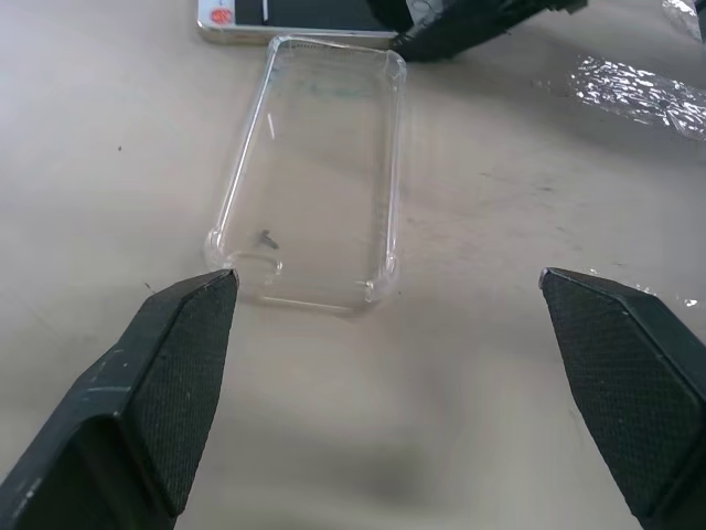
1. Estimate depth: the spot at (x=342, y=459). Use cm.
10.7 cm.
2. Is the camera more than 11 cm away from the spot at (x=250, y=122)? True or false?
True.
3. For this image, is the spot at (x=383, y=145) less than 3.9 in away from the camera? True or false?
False.
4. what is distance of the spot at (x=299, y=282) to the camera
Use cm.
13.6 cm.
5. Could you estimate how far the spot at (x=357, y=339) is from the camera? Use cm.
12.9 cm.
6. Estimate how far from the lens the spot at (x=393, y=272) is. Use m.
0.143 m.
